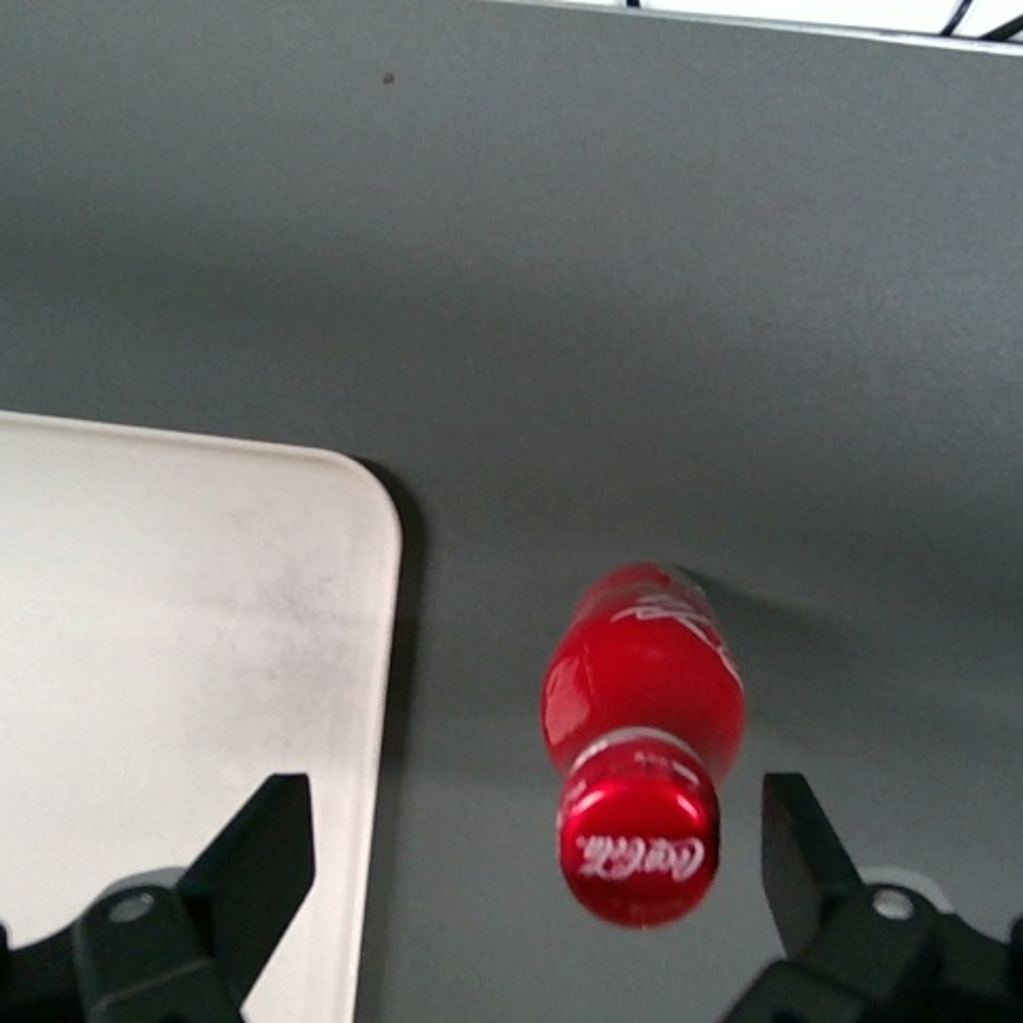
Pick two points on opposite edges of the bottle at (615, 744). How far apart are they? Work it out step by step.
Real span ~ 4.2 cm
Opposite edges: (546, 744), (738, 744)
Apparent span = 738 - 546 = 192 px
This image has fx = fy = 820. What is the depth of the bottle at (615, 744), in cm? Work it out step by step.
Depth = focal length * real span / apparent span = 820 * 4.2 / 192 = 17.9 cm
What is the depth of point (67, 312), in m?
0.319
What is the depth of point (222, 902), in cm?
10.8
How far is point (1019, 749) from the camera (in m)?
0.309
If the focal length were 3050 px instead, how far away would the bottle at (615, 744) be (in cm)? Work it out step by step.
Depth = focal length * real span / apparent span = 3050 * 4.2 / 192 = 66.7 cm
